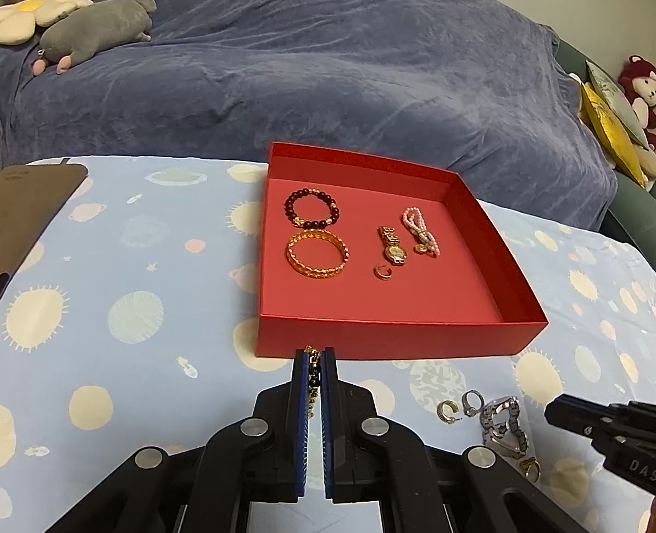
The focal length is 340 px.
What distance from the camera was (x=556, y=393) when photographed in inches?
10.03

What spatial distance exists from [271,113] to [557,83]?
1.357m

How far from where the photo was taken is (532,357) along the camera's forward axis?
0.281 meters

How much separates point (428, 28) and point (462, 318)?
119.4 centimetres

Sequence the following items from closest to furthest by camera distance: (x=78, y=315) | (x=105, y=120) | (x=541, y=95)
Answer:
(x=78, y=315)
(x=105, y=120)
(x=541, y=95)

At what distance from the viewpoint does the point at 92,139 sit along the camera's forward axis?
0.694 m

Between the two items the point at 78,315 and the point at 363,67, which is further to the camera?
the point at 363,67

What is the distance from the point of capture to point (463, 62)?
3.460 ft

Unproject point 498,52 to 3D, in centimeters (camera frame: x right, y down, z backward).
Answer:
(71.8, -89.7, -108.7)

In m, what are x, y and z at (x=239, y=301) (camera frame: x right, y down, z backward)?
(-0.069, 0.027, -0.261)

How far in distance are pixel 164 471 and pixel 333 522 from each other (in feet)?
0.493

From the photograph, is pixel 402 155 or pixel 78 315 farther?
pixel 402 155

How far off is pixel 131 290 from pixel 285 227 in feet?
0.519

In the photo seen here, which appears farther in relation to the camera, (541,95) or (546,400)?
(541,95)

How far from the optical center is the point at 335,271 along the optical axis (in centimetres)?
29.9

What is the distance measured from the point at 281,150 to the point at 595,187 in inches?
47.02

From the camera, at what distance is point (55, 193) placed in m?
0.285

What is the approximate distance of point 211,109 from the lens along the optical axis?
723 millimetres

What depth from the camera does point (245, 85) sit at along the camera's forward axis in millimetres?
719

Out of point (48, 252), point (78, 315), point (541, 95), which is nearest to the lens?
point (78, 315)

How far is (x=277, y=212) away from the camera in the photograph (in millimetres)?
347

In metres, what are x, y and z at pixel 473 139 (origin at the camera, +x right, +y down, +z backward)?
(0.405, -0.352, -0.838)

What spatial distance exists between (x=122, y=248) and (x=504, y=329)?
333 mm
